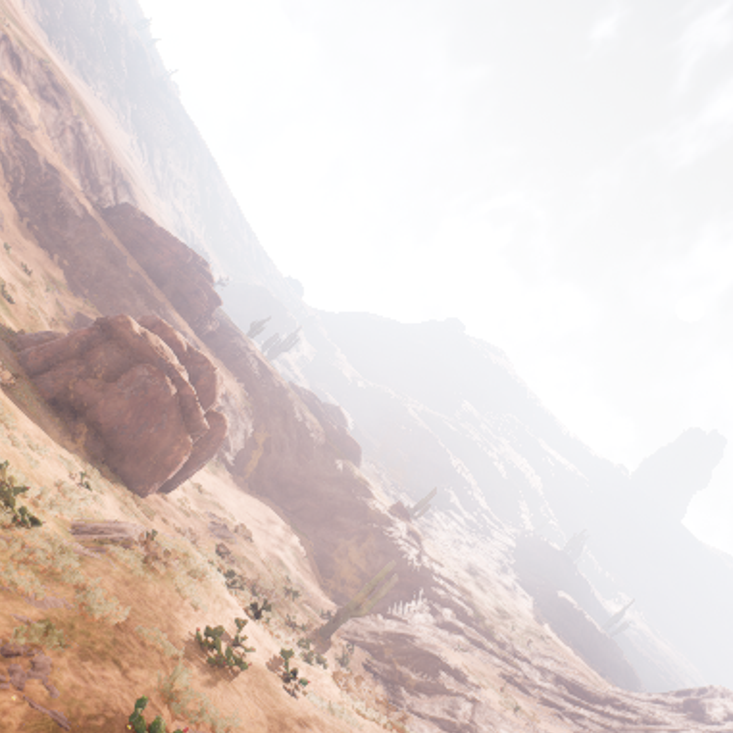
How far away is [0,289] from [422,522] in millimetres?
53011

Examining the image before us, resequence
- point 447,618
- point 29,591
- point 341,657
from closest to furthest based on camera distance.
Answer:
point 29,591, point 341,657, point 447,618

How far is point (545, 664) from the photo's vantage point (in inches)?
1841

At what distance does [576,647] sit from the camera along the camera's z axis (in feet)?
225

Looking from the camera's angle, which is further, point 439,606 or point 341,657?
point 439,606

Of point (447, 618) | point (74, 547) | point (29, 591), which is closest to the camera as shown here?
point (29, 591)

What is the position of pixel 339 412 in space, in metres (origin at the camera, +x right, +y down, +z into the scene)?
(-2.71, 4.63, 68.12)

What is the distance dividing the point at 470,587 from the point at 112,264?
4137cm

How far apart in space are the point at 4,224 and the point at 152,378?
939 inches

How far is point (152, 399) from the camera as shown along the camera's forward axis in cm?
2319

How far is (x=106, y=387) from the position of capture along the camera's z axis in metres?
23.2

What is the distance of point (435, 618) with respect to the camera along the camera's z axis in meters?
45.3

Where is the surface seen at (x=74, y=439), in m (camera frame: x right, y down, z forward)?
(-9.81, 2.32, 21.78)

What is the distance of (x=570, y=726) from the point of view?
126ft

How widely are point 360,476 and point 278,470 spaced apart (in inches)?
381

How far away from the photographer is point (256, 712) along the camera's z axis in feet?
32.3

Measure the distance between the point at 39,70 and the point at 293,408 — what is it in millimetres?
36760

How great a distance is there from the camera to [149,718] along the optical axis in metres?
7.98

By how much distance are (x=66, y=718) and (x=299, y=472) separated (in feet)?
161

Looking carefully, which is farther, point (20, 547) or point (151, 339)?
point (151, 339)

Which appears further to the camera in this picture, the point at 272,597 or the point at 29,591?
the point at 272,597

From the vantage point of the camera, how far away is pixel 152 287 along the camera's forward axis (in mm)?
50132

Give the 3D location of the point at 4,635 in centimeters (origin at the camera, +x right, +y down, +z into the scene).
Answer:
(-416, 306, 772)
